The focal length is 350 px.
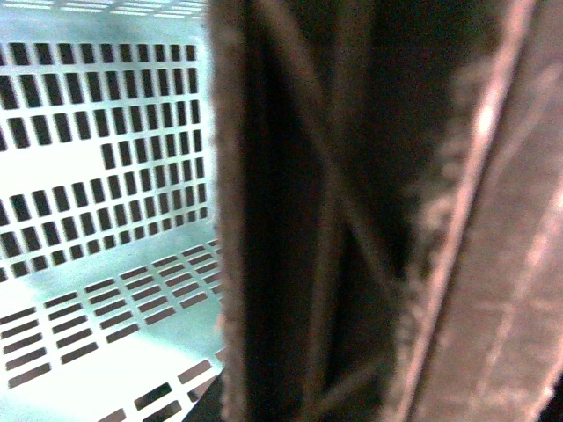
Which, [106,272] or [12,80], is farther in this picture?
[106,272]

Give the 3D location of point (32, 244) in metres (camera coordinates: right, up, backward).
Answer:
(-0.182, -0.021, -0.254)

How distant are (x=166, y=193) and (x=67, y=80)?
113mm

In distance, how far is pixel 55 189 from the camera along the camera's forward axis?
0.828ft

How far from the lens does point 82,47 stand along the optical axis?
228mm

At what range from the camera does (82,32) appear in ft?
0.737

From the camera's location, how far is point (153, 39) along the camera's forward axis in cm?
25.3

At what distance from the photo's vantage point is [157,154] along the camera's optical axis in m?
0.292

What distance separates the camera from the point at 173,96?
281 millimetres

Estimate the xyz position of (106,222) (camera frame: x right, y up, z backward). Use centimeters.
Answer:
(-14.2, -0.6, -28.5)

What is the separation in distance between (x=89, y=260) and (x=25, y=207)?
6.3cm

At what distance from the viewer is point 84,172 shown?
26.1cm

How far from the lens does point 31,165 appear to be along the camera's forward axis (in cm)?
23.7

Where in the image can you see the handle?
[476, 264]

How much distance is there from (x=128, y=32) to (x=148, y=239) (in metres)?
0.165

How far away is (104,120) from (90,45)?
5.0 centimetres
